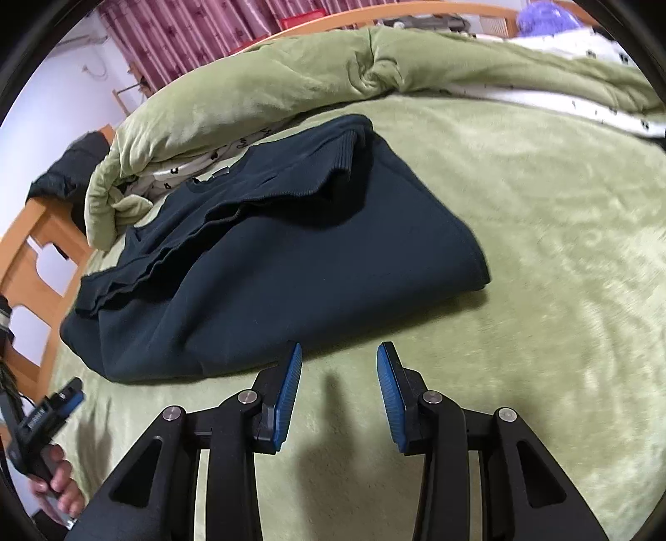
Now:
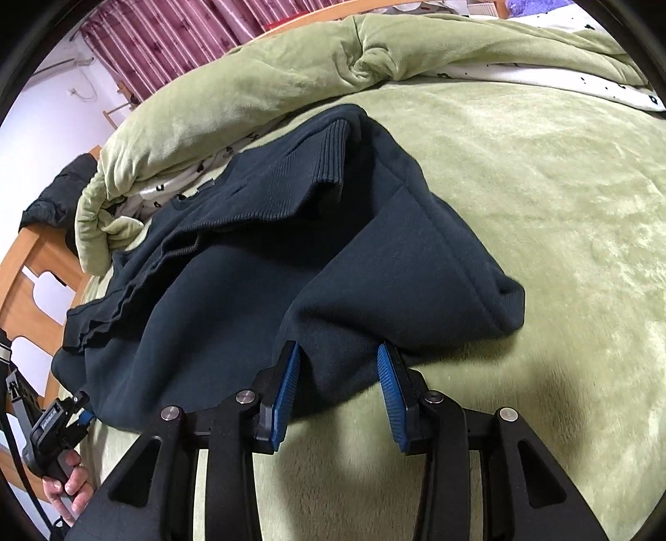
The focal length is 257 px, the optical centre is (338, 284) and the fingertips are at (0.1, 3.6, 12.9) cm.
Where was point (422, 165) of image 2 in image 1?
[414, 171]
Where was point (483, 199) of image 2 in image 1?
[456, 202]
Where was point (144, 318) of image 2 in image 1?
[174, 279]
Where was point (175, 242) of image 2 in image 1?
[217, 212]
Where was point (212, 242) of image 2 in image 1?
[248, 214]
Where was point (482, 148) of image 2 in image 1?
[463, 162]
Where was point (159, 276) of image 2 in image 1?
[196, 240]
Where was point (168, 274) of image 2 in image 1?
[206, 239]
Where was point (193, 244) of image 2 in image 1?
[234, 214]
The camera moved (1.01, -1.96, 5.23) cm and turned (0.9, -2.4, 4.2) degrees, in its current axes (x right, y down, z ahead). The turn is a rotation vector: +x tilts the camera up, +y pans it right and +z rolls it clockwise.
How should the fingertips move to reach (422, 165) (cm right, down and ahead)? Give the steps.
In image 1: (414, 171)
Lens distortion: too large to triangulate
Depth by eye ≈ 18.9 cm
Right of the camera ≈ 7.0 cm
Down from the camera ≈ -9.9 cm
From the fingertips = (right, down, depth) - fingertips = (7.0, -9.9, 18.9) - (0.1, 3.6, 12.9) = (6.9, -13.5, 6.0) cm
Between the fingers? no
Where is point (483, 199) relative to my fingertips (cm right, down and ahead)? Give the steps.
In image 1: (456, 202)
Lens distortion: too large to triangulate
Depth by eye ≈ 14.4 cm
Right of the camera ≈ 9.6 cm
Down from the camera ≈ -5.6 cm
From the fingertips = (right, down, depth) - fingertips = (9.6, -5.6, 14.4) - (0.1, 3.6, 12.9) = (9.5, -9.2, 1.5) cm
Between the fingers? no
